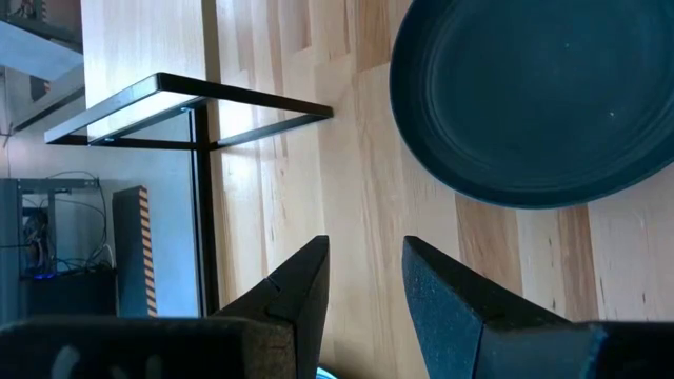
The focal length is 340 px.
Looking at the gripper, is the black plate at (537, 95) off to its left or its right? right
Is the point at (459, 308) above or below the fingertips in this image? below
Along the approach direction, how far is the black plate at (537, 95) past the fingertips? roughly 151 mm
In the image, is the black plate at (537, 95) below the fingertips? no
